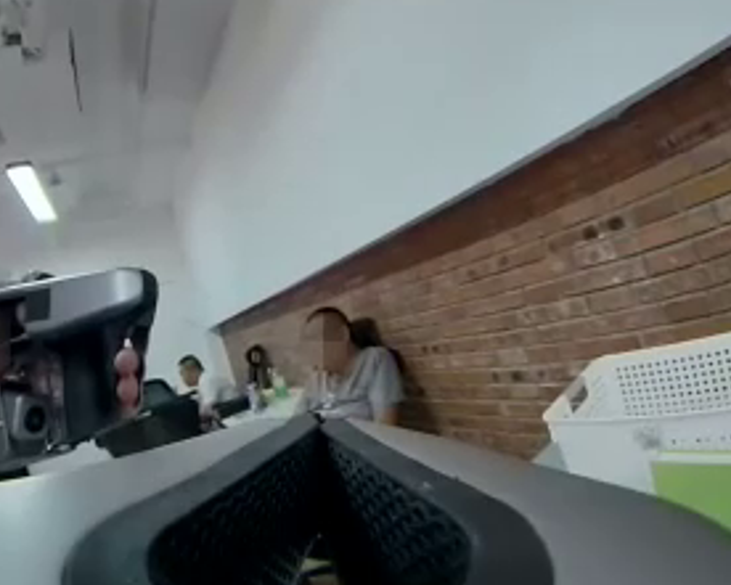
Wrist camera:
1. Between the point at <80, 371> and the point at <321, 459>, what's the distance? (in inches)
~7.5 in
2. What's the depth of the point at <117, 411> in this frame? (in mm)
~219 mm
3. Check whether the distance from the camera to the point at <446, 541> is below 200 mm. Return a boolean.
true
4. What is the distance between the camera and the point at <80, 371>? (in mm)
~211 mm
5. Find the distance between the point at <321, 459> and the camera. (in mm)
~108 mm
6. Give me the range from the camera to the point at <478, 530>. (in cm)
~6.4 cm
